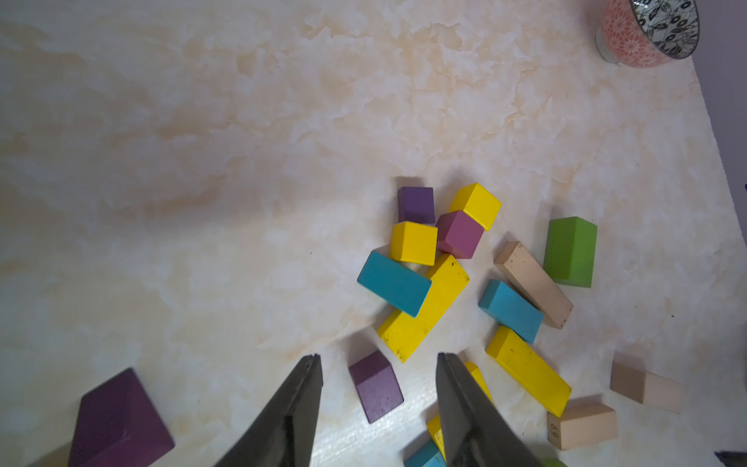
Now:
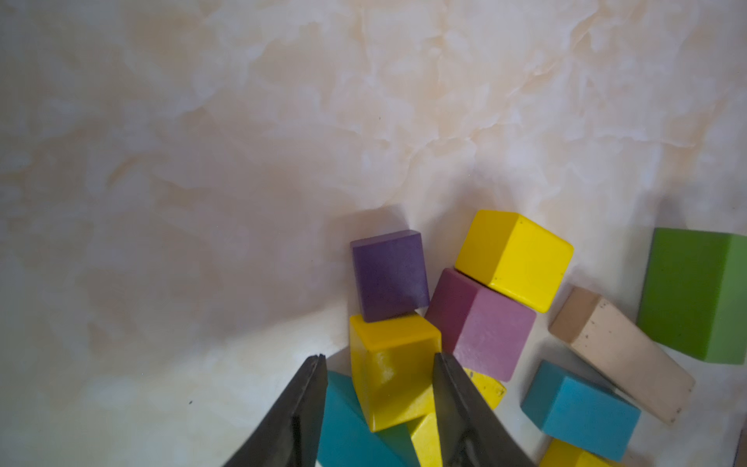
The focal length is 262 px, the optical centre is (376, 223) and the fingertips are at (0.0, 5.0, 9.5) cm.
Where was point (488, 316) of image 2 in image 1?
[460, 225]
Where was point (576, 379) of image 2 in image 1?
[506, 284]
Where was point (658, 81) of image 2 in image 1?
[547, 148]
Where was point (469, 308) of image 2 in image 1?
[453, 219]
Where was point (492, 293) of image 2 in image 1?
[463, 214]
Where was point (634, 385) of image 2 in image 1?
[539, 298]
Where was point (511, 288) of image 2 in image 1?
[472, 213]
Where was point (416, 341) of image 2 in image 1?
[426, 229]
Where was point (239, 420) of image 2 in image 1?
[332, 269]
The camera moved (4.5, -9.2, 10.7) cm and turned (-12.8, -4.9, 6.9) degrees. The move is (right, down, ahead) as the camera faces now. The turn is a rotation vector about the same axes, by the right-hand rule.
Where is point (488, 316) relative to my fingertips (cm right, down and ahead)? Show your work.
Same point in image 1: (460, 225)
Lens distortion: small
Without the rotation = (460, 225) rotated by (12.8, 4.9, -6.9) degrees = (484, 152)
Parallax in y = 152 - 316 = -164 px
Pixels from centre = 152 - 223 = -71 px
Depth = (focal length · move down - pixels from centre · move ahead) / parallax = (262 · (-9.2) - (-71) · 10.7) / (-164) = (-2410.4 - (-759.7)) / (-164) = -1650.7 / (-164) = 10.1 cm
Right of the camera ≈ 4.3 cm
Down from the camera ≈ 3.4 cm
From the fingertips = (right, down, depth) - fingertips = (4.3, 3.4, 10.1) - (0.0, 5.0, 9.5) = (4.3, -1.6, 0.6) cm
Between the fingers? maybe
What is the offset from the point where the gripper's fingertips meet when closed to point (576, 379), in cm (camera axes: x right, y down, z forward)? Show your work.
Same point in image 1: (506, 284)
Lens distortion: small
Without the rotation = (506, 284) rotated by (12.8, 4.9, -6.9) degrees = (535, 208)
Parallax in y = 208 - 379 = -171 px
Pixels from centre = 208 - 223 = -15 px
Depth = (focal length · move down - pixels from centre · move ahead) / parallax = (262 · (-9.2) - (-15) · 10.7) / (-171) = (-2410.4 - (-160.5)) / (-171) = -2249.9 / (-171) = 13.2 cm
Right of the camera ≈ 10.1 cm
Down from the camera ≈ 7.4 cm
From the fingertips = (right, down, depth) - fingertips = (10.1, 7.4, 13.2) - (0.0, 5.0, 9.5) = (10.1, 2.4, 3.7) cm
Between the fingers? no
